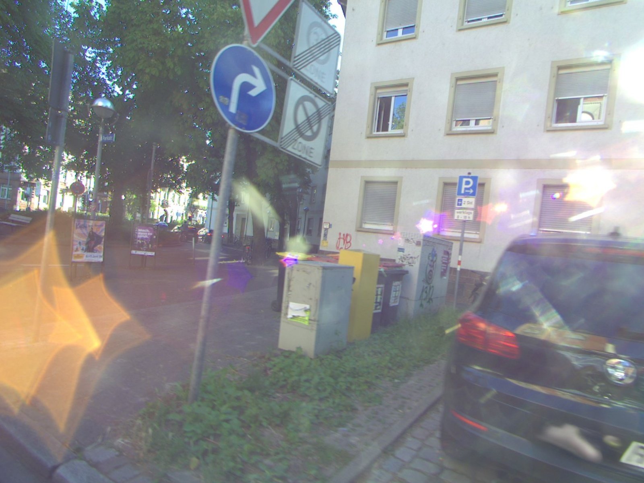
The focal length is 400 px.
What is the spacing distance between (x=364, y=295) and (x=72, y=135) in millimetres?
20695

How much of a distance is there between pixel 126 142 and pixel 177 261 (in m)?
9.42

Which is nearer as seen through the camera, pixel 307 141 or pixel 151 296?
pixel 307 141

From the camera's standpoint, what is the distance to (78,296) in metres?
6.97

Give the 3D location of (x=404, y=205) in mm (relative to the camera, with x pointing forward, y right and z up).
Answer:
(12407, 2616, 1103)

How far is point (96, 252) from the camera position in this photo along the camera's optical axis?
8.76m

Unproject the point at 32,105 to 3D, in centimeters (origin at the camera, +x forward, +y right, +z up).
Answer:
(1943, -1345, 607)

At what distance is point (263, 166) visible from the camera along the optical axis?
44.4ft

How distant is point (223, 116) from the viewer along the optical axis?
279 cm

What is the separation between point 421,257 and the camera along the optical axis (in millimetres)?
7320

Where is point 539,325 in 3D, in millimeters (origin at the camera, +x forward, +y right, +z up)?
(1976, 1121, -413)

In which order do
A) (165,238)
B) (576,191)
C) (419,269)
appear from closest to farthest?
(419,269) → (576,191) → (165,238)

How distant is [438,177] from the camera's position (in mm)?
11862

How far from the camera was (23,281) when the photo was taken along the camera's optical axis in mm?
7869

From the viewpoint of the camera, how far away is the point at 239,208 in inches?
2038

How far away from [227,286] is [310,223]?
29.8m

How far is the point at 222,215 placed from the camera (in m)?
54.0

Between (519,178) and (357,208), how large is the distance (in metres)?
5.05

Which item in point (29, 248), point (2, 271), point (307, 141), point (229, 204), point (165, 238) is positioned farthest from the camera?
point (229, 204)

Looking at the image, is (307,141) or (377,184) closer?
(307,141)

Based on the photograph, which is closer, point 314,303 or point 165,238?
point 314,303

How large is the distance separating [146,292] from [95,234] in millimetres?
1985

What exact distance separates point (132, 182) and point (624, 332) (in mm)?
28324
